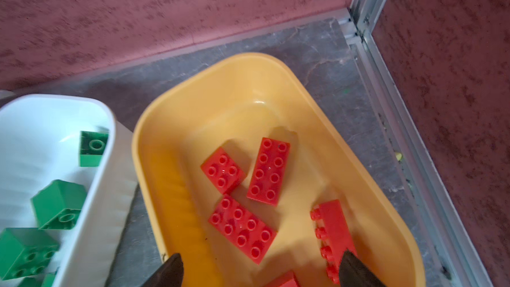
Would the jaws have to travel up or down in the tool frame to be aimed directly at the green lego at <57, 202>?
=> Go down.
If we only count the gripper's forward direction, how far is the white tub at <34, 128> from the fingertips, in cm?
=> About 16 cm along the axis.
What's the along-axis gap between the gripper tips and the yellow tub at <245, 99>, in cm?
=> Roughly 18 cm.
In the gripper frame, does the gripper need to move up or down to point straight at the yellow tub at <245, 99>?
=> It's up in the gripper's frame.
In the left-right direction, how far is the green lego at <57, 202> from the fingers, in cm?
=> For the green lego at <57, 202>: 21 cm left.
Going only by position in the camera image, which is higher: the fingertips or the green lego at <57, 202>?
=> The green lego at <57, 202> is higher in the camera image.
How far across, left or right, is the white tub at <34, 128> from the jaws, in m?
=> From here, 0.27 m left.
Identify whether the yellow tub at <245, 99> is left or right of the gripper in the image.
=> That's left.
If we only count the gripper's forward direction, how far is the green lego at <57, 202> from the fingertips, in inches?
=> It's 4 in.
